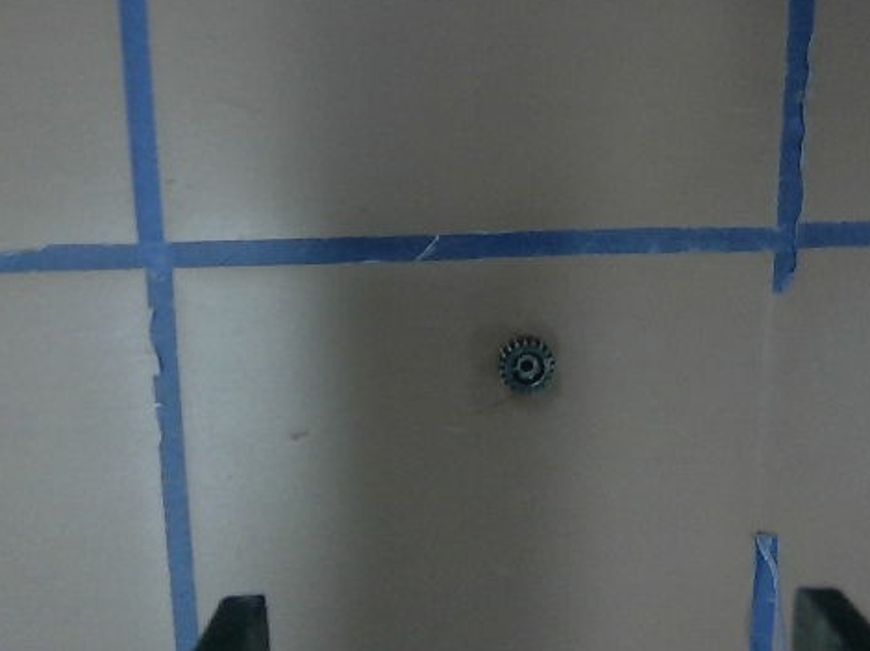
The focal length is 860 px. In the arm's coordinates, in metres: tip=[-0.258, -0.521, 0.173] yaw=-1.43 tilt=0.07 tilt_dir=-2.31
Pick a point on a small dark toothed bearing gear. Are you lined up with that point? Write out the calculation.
Small dark toothed bearing gear: at (524, 357)
Spot straight below the gripper: (473, 372)
Gap right in the picture ~ 0.020 m
Gap up in the picture ~ 0.007 m
Picture right, in the arm's axes = (cos(yaw), sin(yaw)) = (cos(-1.43), sin(-1.43)) = (0.140, -0.990)
Picture up, in the arm's axes = (-sin(yaw), cos(yaw)) = (0.990, 0.140)
Move = gap right * picture right + gap up * picture up = 0.020 * (0.140, -0.990) + 0.007 * (0.990, 0.140) = (0.010, -0.019) m
Target = tip + move = (-0.258, -0.521) + (0.010, -0.019) = (-0.248, -0.540) m
Length of the move = sqrt(0.010**2 + (-0.019)**2) = 0.021 m
Lined up (within 0.02 m)? 0.021 >= 0.02, so no
